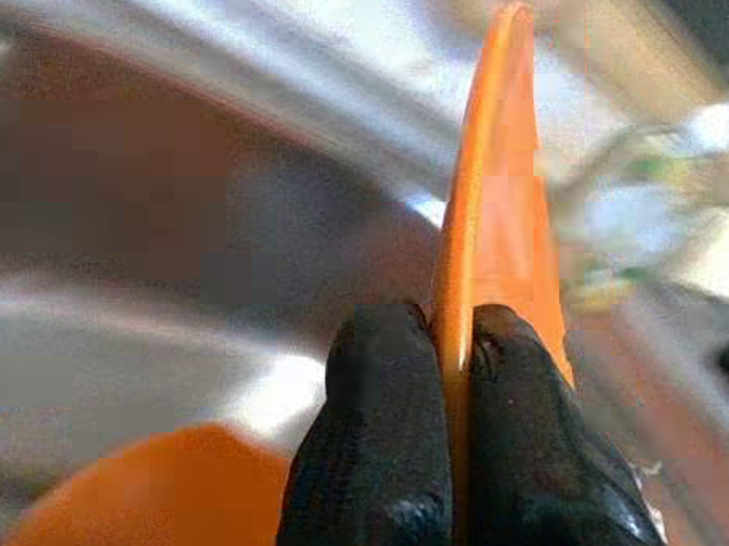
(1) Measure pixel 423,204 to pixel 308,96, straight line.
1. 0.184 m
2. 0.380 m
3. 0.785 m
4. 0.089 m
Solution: 4
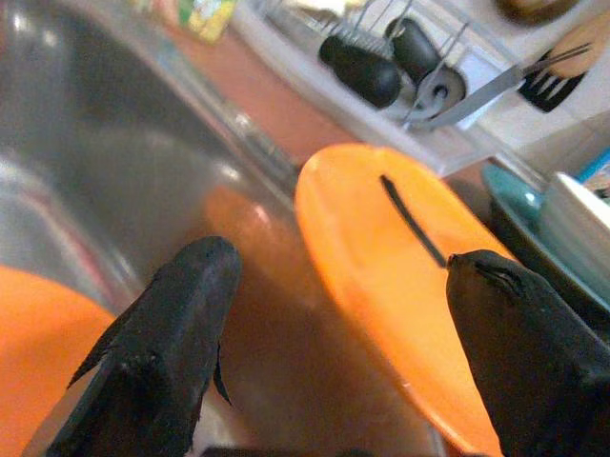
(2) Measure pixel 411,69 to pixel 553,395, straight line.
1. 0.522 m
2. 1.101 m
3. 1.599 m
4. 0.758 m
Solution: 1
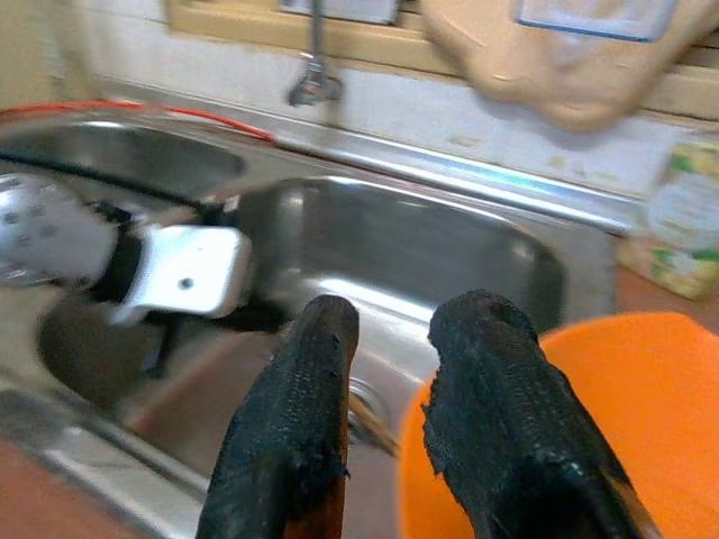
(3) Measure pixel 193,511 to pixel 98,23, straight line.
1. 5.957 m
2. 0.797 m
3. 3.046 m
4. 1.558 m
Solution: 2
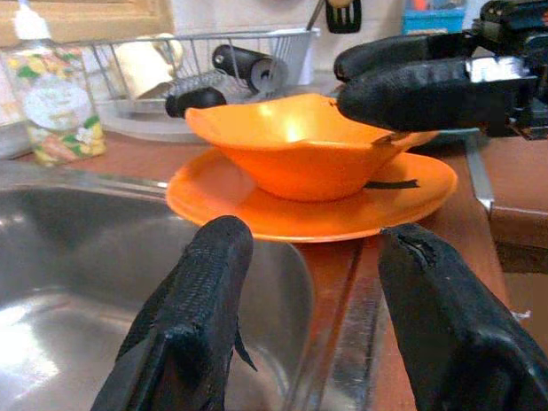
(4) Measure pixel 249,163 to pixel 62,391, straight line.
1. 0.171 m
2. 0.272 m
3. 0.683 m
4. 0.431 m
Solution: 2
